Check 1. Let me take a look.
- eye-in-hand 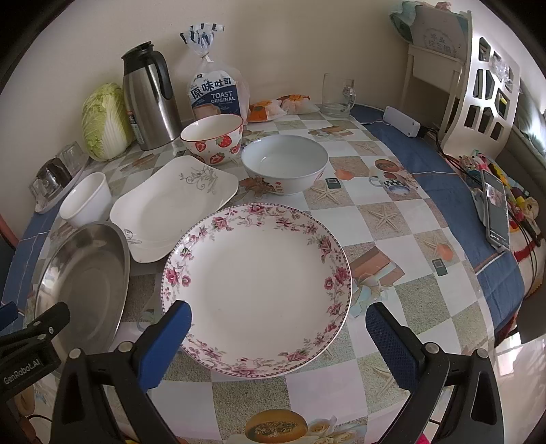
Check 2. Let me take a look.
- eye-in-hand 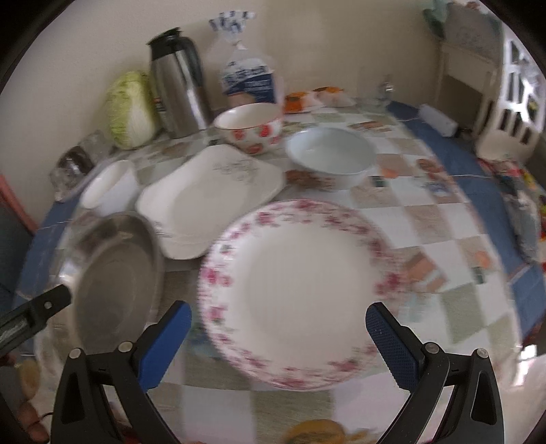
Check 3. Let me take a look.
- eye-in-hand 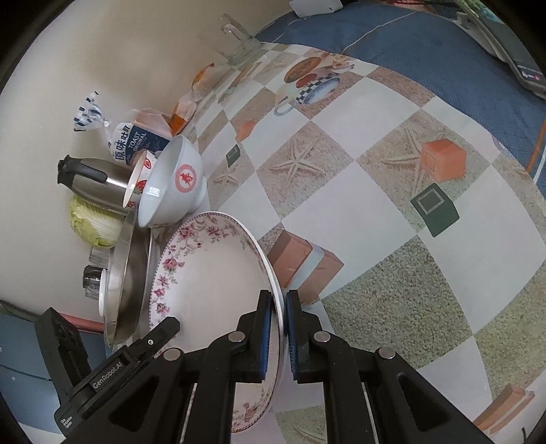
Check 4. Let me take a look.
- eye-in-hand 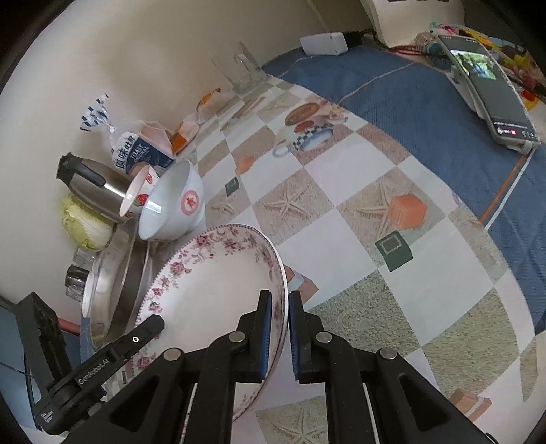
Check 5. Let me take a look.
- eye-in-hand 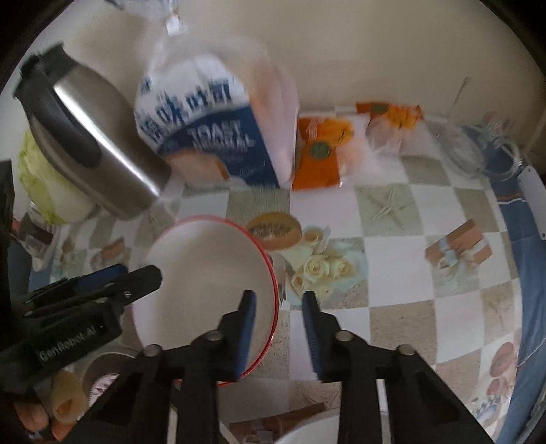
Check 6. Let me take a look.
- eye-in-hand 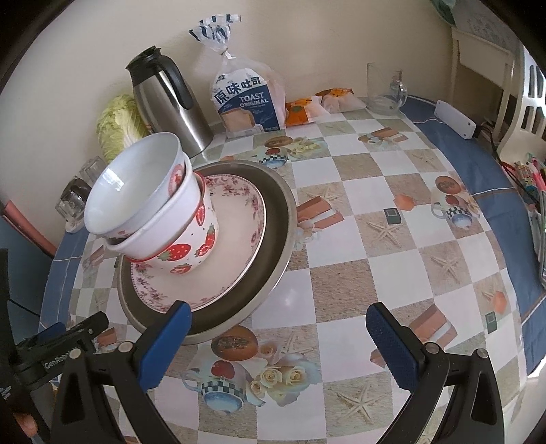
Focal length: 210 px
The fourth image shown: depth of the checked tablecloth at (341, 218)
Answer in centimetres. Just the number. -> 15.9
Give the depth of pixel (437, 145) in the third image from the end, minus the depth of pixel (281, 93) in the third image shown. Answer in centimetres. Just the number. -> -5.9
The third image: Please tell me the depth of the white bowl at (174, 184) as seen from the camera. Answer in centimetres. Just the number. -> 17.0
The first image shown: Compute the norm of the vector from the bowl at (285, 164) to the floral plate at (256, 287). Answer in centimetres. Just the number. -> 18.6
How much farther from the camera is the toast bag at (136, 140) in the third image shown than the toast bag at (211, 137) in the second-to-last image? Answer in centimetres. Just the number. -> 19.7
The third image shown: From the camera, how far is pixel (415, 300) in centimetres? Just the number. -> 8.4
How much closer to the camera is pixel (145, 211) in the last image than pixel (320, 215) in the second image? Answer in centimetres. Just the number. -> 9.1
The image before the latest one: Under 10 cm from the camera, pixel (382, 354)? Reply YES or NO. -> YES
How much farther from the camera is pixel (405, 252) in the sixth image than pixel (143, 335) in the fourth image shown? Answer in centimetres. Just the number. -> 6.1
